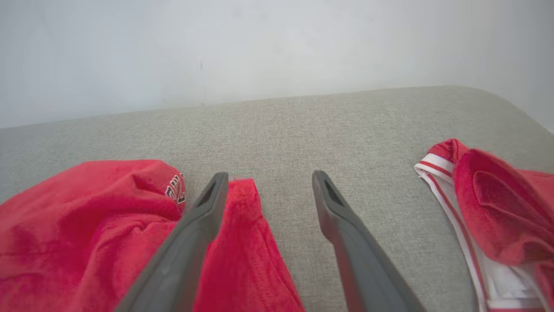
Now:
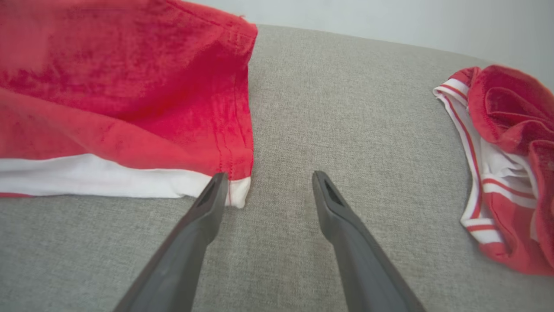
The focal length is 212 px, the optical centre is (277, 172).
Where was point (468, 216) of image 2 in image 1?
out of view
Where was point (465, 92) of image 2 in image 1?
[449, 169]
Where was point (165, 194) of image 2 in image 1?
out of view
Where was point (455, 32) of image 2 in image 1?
[424, 54]
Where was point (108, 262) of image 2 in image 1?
out of view
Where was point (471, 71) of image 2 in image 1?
[451, 144]
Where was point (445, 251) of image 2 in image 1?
out of view
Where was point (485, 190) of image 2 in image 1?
out of view
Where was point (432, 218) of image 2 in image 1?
out of view
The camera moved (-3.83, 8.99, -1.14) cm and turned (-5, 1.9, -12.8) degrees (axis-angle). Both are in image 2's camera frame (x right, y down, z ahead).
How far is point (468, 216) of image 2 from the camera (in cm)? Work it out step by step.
In image 1: out of view, so can't triangulate
Depth: about 13.5 cm
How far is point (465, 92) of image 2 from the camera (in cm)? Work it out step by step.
In image 1: (449, 169)
Lens distortion: too large to triangulate
Depth: about 19.4 cm
